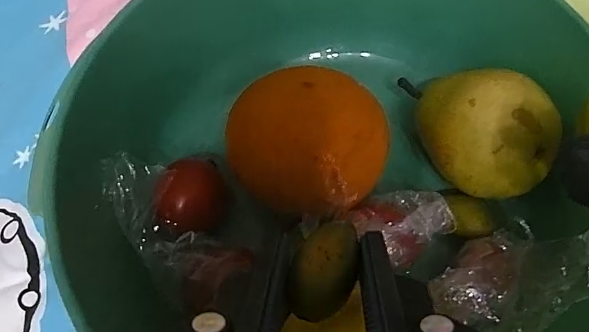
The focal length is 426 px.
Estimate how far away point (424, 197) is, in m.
0.161
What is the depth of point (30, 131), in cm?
19.9
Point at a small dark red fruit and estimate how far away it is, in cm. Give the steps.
Location: (190, 194)
Edges: (186, 158), (193, 231)
Span in pixels = √((193 - 186)² + (231 - 158)²) = 73 px
True span ≈ 3.0 cm
Depth = focal length × true span / span in pixels = 426 × 3.0 / 73 = 17.5 cm
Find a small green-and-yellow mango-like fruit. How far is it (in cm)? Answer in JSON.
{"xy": [325, 270], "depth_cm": 10.6}
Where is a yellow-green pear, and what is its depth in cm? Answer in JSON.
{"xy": [488, 132], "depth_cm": 15.3}
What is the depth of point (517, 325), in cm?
12.8
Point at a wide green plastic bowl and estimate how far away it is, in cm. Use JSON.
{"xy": [162, 17], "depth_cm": 15.4}
